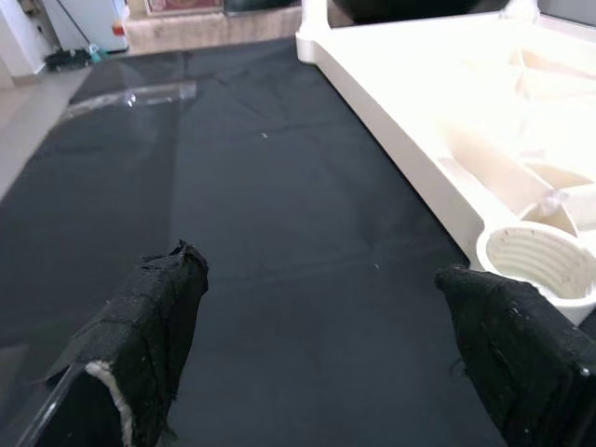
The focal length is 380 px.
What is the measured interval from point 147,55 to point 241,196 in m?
0.493

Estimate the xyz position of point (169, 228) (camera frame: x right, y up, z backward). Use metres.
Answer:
(-0.098, -0.003, -0.283)

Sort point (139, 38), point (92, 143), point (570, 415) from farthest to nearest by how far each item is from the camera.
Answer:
point (139, 38) → point (92, 143) → point (570, 415)

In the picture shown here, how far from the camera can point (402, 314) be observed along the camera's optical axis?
213mm

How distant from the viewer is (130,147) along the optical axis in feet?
1.271

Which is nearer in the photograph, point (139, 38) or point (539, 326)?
point (539, 326)

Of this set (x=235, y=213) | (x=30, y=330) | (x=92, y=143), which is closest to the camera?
(x=30, y=330)

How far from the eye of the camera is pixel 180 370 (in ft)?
0.263

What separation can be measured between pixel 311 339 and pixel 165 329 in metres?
0.141

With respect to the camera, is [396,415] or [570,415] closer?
[570,415]

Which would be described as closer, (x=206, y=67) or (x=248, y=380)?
(x=248, y=380)

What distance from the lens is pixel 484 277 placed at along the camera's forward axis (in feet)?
0.283

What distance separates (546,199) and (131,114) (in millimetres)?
434

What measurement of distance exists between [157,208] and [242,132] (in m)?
0.137

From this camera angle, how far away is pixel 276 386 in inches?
7.27

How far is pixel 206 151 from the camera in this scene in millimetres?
373

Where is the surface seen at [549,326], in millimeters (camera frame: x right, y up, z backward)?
(44, -18, -67)

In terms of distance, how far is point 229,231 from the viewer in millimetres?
277

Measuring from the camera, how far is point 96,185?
33.4cm

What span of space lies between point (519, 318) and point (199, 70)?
0.594 m

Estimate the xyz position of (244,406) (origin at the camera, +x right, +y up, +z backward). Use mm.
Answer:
(-26, -85, -178)

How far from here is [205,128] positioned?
1.357 ft

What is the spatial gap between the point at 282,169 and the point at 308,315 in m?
0.159
